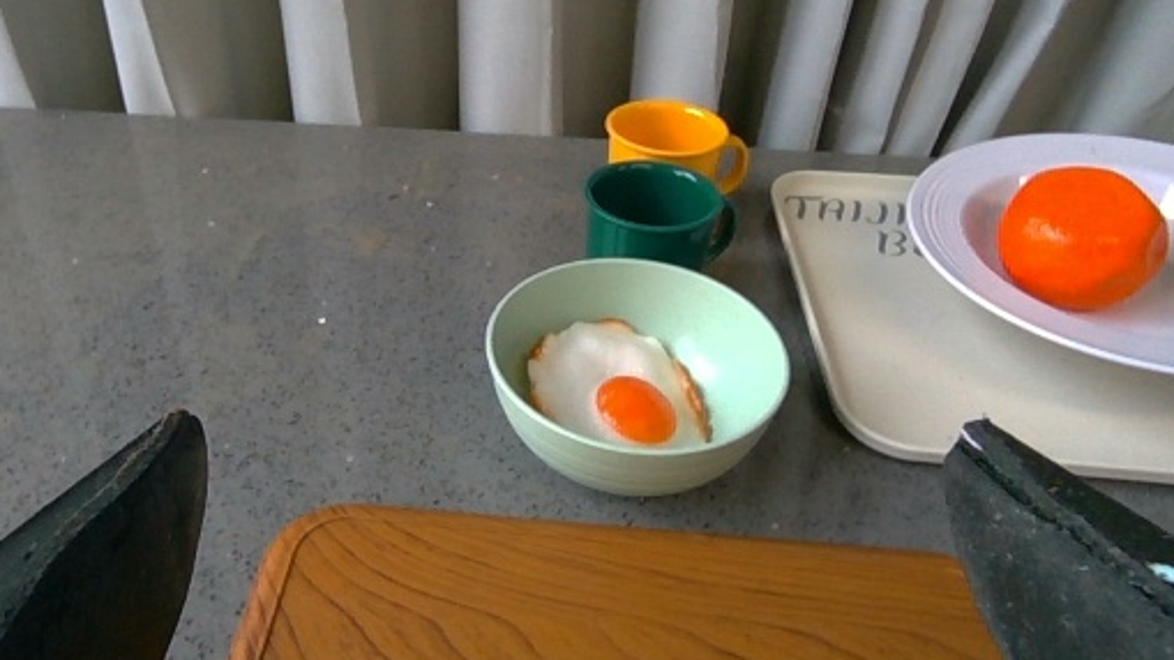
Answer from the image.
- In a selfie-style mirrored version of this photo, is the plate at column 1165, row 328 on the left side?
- Yes
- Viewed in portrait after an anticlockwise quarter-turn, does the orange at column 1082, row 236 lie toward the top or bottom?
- Top
